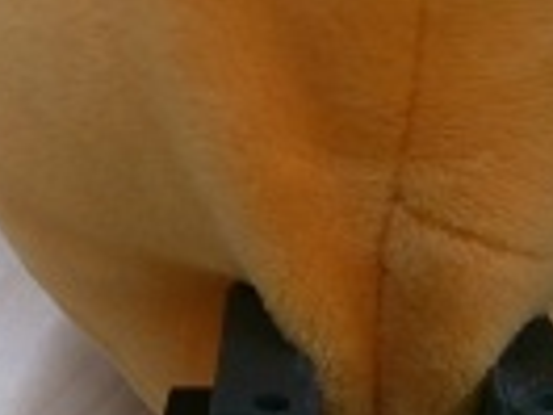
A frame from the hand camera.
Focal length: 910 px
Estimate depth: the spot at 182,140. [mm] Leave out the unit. 86
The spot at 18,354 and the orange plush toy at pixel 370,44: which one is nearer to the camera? orange plush toy at pixel 370,44
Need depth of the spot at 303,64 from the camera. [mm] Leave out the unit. 93
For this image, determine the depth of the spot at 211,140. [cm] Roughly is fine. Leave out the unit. 9
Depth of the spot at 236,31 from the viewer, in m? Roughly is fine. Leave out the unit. 0.09
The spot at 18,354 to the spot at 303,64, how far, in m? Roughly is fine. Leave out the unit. 0.09
